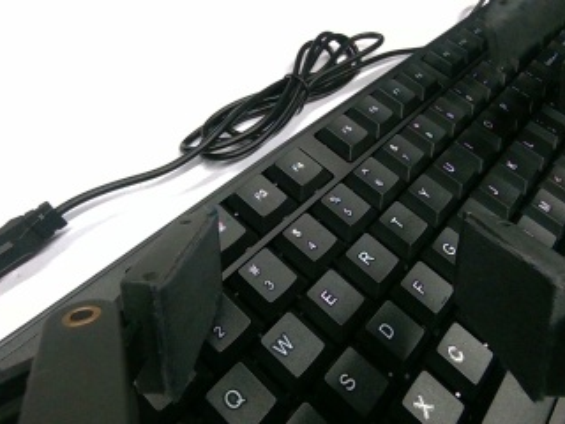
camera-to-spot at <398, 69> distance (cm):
18.8
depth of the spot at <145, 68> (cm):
19.9
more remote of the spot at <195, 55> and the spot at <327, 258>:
spot at <195, 55>
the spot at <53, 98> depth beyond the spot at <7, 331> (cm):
6.0
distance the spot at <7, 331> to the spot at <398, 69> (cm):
18.9
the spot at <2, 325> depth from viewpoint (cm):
12.1
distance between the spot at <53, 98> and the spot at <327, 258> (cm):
14.8
